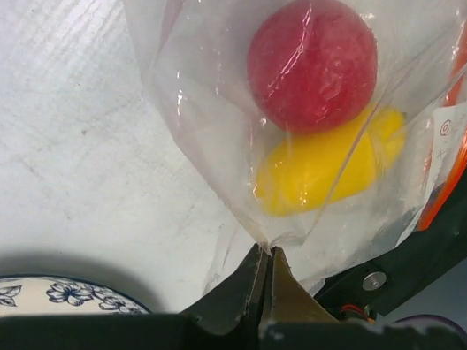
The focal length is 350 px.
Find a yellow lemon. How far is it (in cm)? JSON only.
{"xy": [296, 176], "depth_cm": 23.2}
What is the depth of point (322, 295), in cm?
39.6
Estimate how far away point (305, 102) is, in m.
0.192
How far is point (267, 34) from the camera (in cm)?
18.6
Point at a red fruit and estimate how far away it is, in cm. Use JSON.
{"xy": [312, 54], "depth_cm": 17.9}
